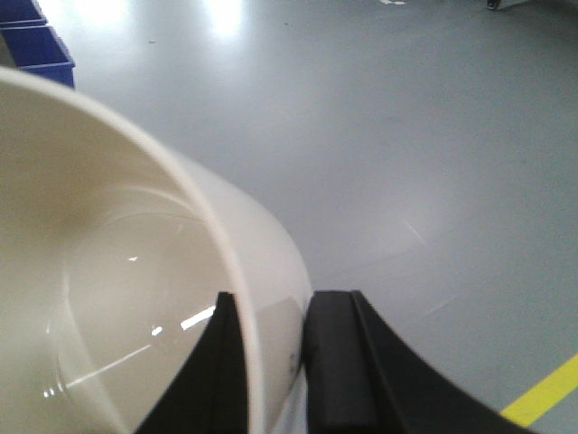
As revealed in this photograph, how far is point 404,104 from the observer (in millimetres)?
1860

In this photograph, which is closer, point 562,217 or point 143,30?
point 562,217

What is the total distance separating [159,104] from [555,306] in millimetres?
1614

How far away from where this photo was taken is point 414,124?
69.49 inches

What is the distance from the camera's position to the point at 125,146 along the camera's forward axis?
0.438 ft

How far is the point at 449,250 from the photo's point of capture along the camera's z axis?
133.2 centimetres

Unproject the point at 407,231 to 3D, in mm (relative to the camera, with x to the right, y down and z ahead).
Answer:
(369, 88, 1388)

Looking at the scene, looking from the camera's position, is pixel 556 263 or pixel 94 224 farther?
pixel 556 263

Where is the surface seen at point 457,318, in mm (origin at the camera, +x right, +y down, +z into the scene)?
(442, 304, 1179)

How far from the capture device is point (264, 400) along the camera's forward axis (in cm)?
8.8

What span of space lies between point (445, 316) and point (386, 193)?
0.466 meters

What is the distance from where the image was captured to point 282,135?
174.6 cm

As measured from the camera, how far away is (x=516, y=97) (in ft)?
6.153

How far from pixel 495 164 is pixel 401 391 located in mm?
1680

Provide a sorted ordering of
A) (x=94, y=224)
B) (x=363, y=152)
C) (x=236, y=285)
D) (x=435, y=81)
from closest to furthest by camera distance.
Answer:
(x=236, y=285), (x=94, y=224), (x=363, y=152), (x=435, y=81)

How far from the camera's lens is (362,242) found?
1.360 metres

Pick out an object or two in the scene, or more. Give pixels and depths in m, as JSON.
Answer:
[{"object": "bin", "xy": [109, 272], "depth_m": 0.176}]

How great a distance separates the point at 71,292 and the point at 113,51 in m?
2.389
